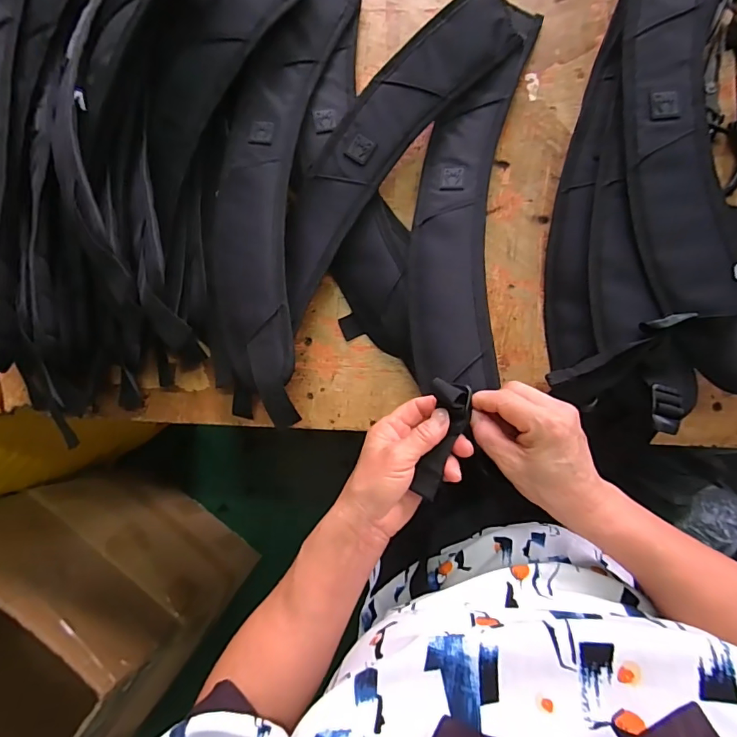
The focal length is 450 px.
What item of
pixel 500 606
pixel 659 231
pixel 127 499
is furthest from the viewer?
pixel 127 499

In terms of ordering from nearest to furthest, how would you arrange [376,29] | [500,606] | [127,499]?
1. [500,606]
2. [376,29]
3. [127,499]

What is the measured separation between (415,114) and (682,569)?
1.448ft

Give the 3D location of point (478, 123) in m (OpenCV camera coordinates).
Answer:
(0.112, -0.250, 0.449)

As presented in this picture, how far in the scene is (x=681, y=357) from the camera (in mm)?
371

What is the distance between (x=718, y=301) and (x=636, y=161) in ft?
0.464

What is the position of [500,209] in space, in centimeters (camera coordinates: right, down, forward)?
(13.6, -16.4, 45.6)

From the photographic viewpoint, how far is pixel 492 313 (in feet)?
1.485

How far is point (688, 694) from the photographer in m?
0.214

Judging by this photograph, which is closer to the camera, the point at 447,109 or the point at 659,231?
the point at 659,231

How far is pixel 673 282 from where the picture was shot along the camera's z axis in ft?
1.239

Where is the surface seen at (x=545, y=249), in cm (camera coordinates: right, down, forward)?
(17.9, -12.1, 44.9)

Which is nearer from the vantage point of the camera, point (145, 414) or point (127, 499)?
point (145, 414)

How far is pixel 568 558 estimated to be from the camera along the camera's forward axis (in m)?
0.379

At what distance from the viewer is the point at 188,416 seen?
1.552 ft

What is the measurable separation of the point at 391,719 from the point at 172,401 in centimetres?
35.9

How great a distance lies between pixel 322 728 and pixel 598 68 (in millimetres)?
569

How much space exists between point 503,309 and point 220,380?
0.962 ft

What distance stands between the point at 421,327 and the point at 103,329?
0.964ft

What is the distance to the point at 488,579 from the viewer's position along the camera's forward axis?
334 mm

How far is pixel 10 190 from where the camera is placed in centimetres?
42.7

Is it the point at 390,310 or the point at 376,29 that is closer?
the point at 390,310

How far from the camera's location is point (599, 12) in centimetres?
45.6
